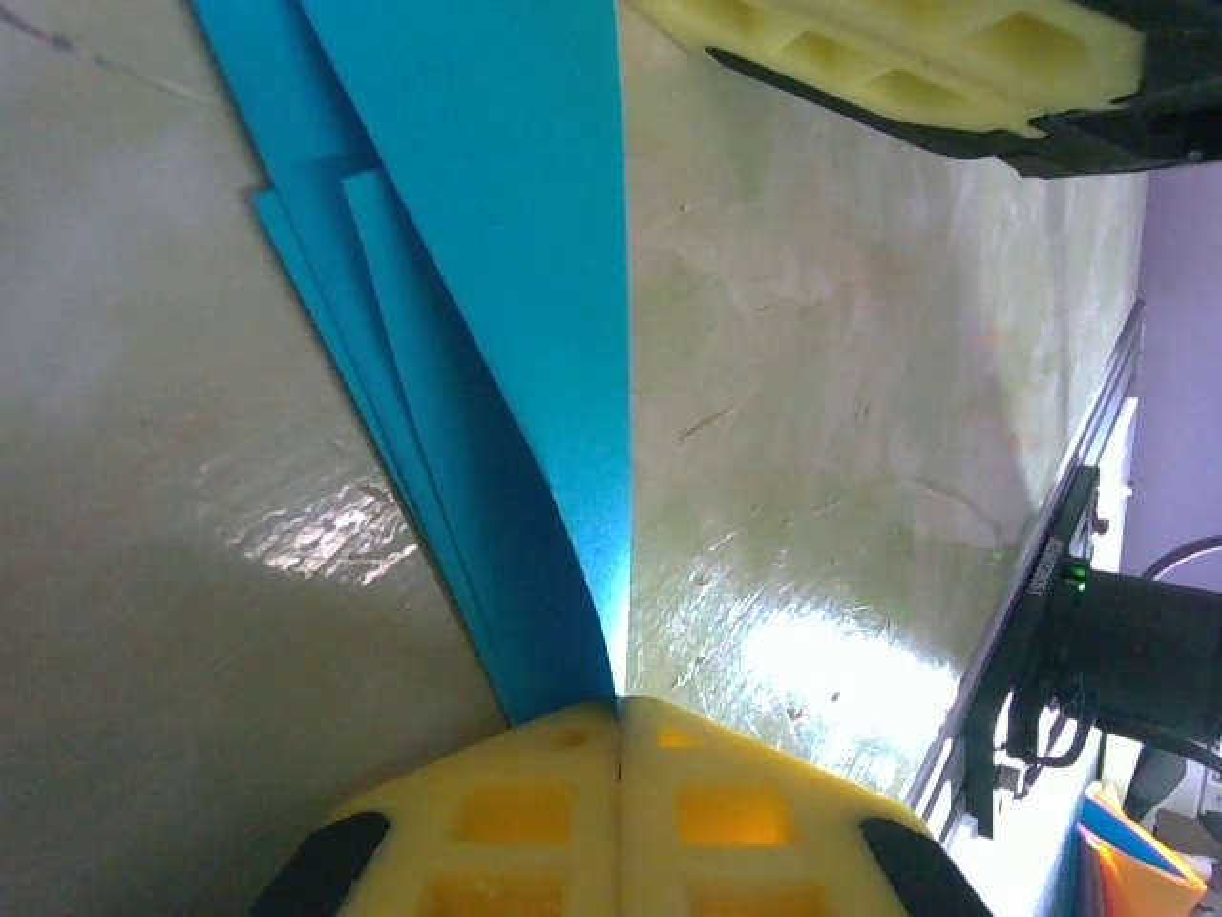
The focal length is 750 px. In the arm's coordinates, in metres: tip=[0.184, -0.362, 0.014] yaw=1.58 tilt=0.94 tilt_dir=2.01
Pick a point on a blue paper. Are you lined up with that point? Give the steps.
Blue paper: at (485, 100)
Going straight down, the gripper lands at: (619, 692)
Offset right in the picture ≈ -0.021 m
Offset up in the picture ≈ 0.066 m
Picture right, in the arm's axes = (cos(yaw), sin(yaw)) = (cos(1.58), sin(1.58)) = (-0.009, 1.000)
Picture up, in the arm's axes = (-sin(yaw), cos(yaw)) = (-1.000, -0.009)
Move = offset right × picture right + offset up × picture up = -0.021 × (-0.009, 1.000) + 0.066 × (-1.000, -0.009) = (-0.066, -0.022) m
Goal = tip + move = (0.184, -0.362) + (-0.066, -0.022) = (0.118, -0.384) m
Distance to move = √((-0.066)² + (-0.022)²) = 0.070 m
Lined up (within 0.02 m)? 0.070 ≥ 0.02, so no
